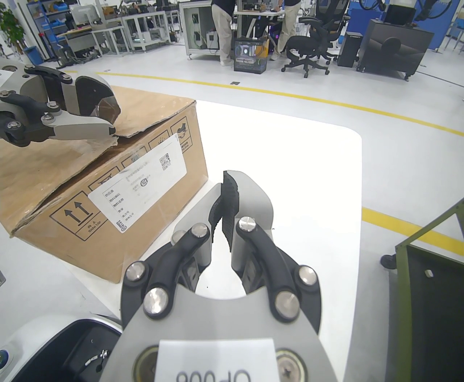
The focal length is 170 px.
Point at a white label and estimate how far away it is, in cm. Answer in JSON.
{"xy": [128, 194], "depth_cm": 20.6}
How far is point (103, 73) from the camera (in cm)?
302.9
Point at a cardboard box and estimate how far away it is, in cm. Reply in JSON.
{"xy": [49, 179], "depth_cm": 15.4}
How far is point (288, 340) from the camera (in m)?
0.051
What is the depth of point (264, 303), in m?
0.060
